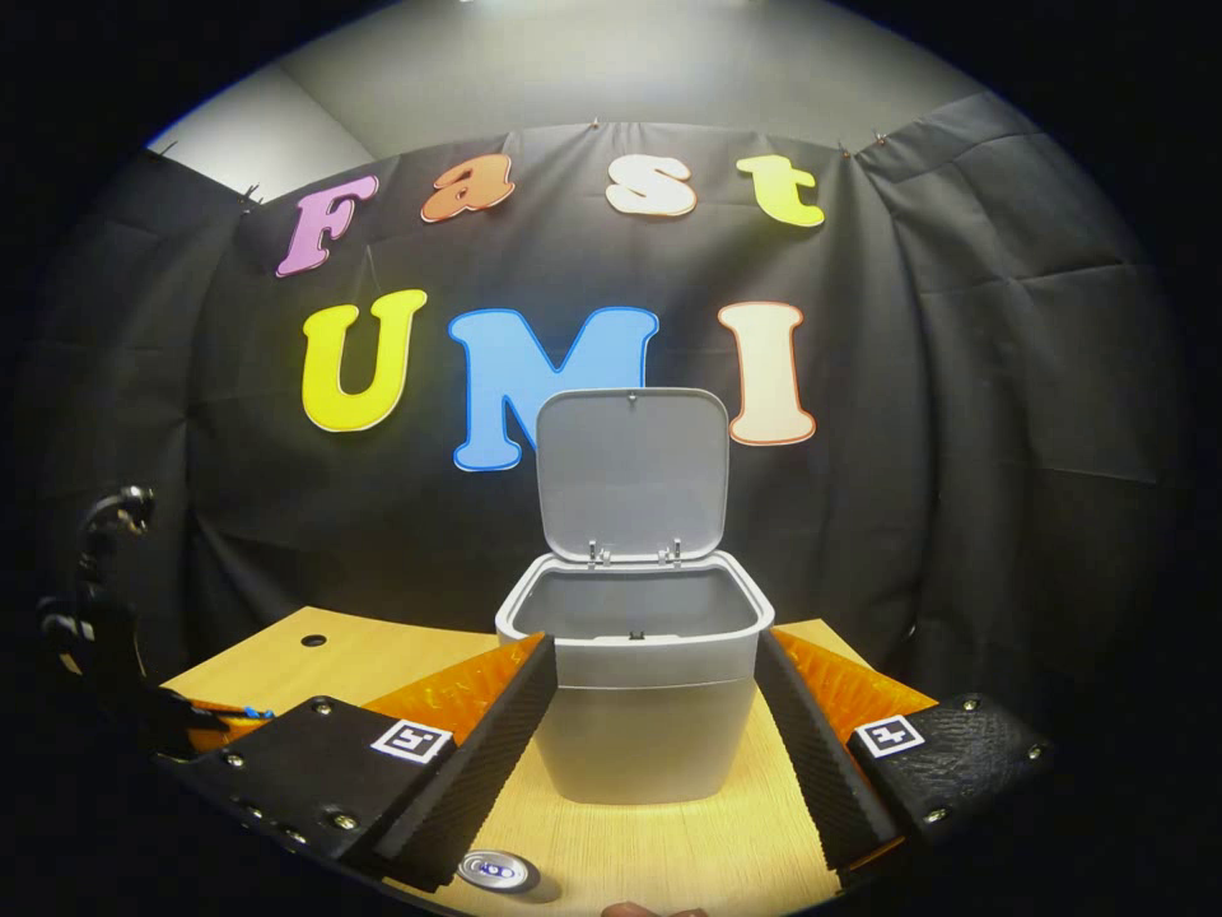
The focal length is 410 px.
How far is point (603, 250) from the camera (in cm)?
63.2
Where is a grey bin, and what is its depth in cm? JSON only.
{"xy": [647, 603], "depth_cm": 43.4}
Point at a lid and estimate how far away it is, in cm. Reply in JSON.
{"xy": [630, 441], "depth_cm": 40.0}
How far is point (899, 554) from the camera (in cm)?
72.7
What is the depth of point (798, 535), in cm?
71.1
